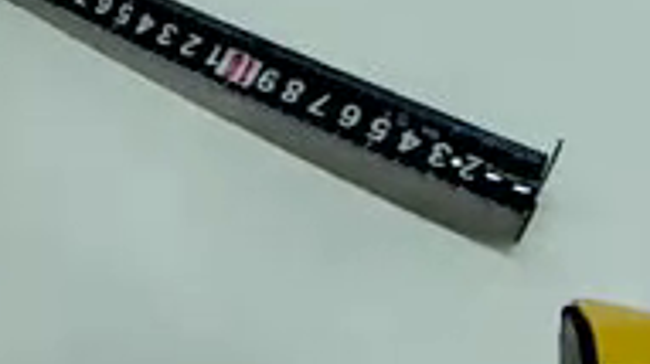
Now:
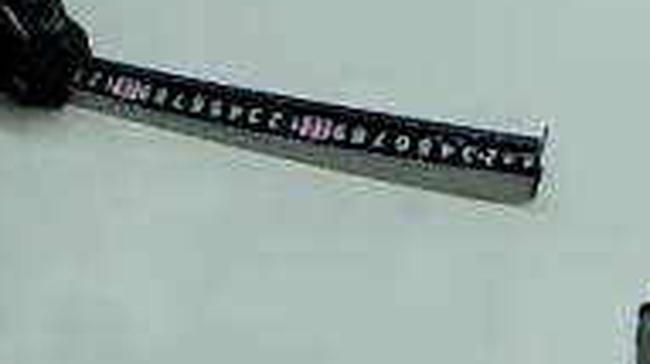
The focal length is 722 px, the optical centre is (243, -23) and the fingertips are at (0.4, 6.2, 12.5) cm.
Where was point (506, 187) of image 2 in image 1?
[484, 218]
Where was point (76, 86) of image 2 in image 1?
out of view
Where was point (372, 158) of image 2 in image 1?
[306, 130]
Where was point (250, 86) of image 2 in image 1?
out of view
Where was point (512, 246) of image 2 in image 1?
[484, 294]
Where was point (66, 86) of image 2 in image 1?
out of view
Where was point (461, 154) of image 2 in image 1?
[428, 152]
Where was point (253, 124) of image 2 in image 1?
[163, 46]
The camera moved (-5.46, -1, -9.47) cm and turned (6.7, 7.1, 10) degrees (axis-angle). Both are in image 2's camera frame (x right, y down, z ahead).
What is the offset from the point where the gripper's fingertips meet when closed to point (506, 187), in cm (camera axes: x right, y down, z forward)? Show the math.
Same point in image 1: (484, 218)
Lens distortion: too large to triangulate
Depth ≈ 28.2 cm
Right of the camera ≈ 11.1 cm
Down from the camera ≈ 8.9 cm
From the fingertips = (right, down, depth) - fingertips = (11.1, 8.9, 28.2) - (0.4, 6.2, 12.5) = (10.7, 2.7, 15.7) cm
If I closed now, would that point be between the fingertips? no
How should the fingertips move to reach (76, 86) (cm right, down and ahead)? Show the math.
Same point in image 1: out of view, so can't triangulate
Depth ≈ 36.2 cm
Right of the camera ≈ -8.6 cm
Down from the camera ≈ 5.6 cm
From the fingertips = (right, down, depth) - fingertips = (-8.6, 5.6, 36.2) - (0.4, 6.2, 12.5) = (-9.0, -0.6, 23.7) cm
If I closed now, would that point be between the fingertips? no
